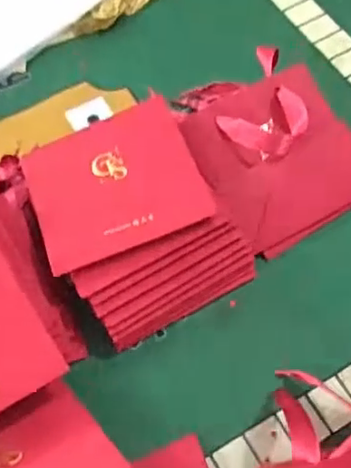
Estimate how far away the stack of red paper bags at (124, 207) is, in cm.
52.4
